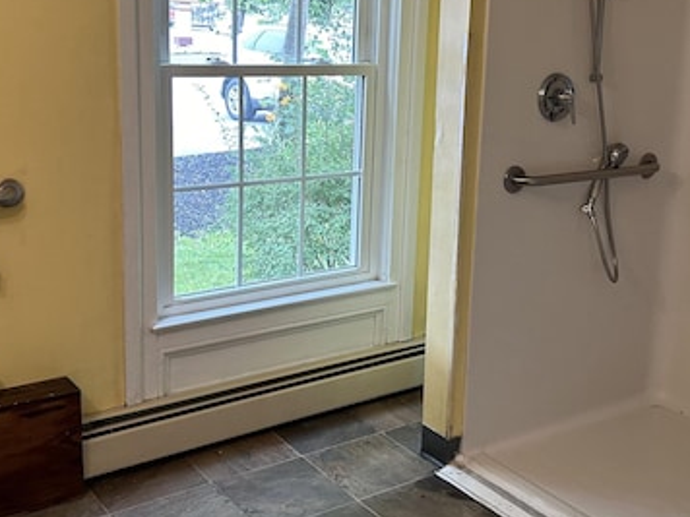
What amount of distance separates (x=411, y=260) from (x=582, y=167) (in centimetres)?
67

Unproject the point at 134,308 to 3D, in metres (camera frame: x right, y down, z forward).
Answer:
(-0.57, 0.13, 2.57)

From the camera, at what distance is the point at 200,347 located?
8.91 ft

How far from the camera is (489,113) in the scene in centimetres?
244

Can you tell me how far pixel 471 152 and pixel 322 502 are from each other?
102 centimetres

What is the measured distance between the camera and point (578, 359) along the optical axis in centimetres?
287

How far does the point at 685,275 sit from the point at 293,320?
1.27 m

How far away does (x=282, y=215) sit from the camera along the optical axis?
9.30ft

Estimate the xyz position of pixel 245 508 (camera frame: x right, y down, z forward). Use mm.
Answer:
(-259, 651, 2482)

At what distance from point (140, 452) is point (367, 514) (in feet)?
2.20

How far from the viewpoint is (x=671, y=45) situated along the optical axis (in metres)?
2.75

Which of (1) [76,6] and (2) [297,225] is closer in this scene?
(1) [76,6]

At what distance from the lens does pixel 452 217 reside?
2.53 metres

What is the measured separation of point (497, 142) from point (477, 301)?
0.45 m

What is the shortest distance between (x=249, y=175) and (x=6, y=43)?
78 centimetres

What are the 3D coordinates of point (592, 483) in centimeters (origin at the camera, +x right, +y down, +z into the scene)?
(69, 62, 258)

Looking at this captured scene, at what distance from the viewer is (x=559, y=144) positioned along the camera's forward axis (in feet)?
8.52

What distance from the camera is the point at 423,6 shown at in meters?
2.80

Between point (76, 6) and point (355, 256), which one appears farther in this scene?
point (355, 256)

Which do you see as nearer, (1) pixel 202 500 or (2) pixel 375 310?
(1) pixel 202 500

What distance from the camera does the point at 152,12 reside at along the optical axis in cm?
238
